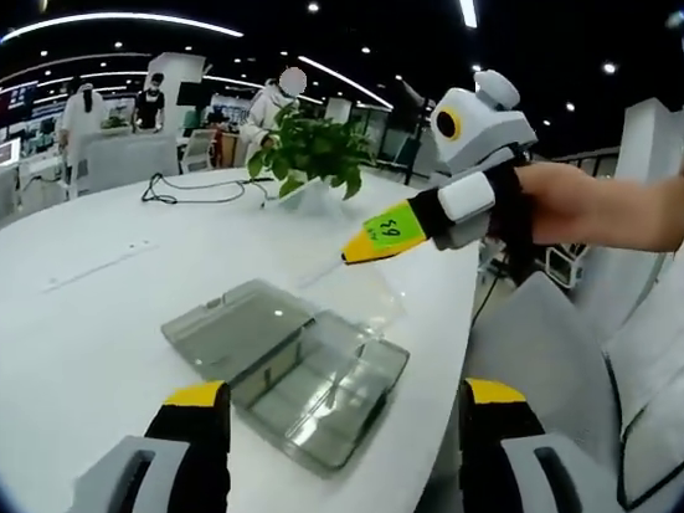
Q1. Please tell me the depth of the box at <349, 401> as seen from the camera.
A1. 0.248 metres

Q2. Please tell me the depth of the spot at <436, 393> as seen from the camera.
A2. 0.277 metres

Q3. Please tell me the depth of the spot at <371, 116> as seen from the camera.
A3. 5.042 metres

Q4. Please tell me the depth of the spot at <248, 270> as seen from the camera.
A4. 0.436 metres

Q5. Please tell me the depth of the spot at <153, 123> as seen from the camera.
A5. 2.652 metres

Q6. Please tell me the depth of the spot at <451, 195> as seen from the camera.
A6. 0.137 metres

